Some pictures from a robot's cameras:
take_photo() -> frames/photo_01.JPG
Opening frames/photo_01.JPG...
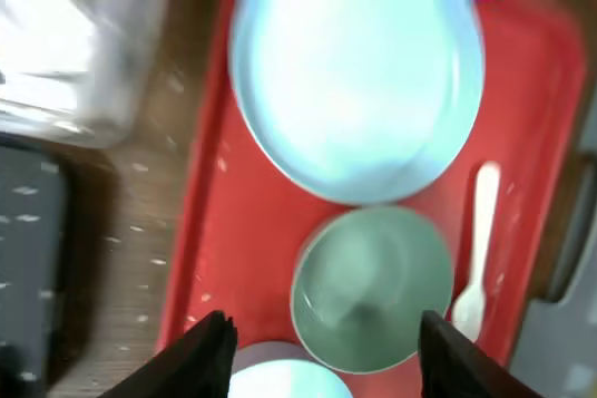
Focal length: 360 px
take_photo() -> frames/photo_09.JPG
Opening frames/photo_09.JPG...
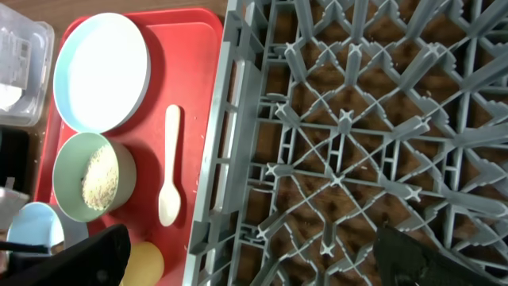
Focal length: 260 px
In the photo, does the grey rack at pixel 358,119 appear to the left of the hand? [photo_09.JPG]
No

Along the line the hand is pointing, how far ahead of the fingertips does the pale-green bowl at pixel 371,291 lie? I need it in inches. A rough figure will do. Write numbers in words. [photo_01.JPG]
Six inches

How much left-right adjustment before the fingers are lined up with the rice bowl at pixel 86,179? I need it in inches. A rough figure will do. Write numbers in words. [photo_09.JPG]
Left by ten inches

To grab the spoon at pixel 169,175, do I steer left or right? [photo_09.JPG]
Left

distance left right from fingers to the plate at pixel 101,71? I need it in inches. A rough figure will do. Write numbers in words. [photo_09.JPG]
Left by nine inches

